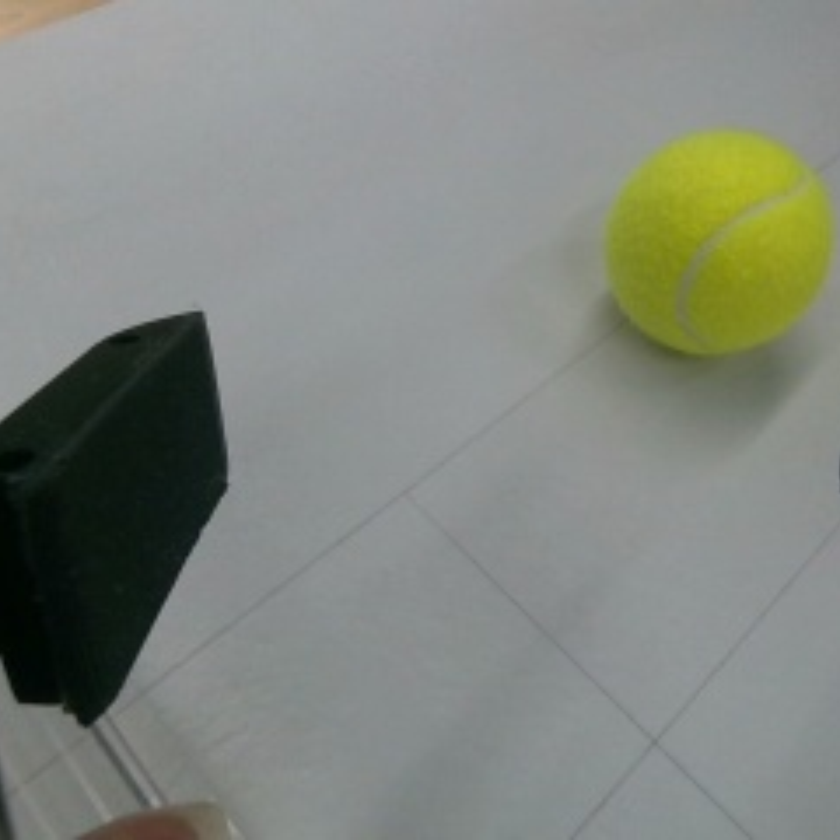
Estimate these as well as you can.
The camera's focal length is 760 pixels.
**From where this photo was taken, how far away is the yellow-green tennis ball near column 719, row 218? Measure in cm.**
20.3

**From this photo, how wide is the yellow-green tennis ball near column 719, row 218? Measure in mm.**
62

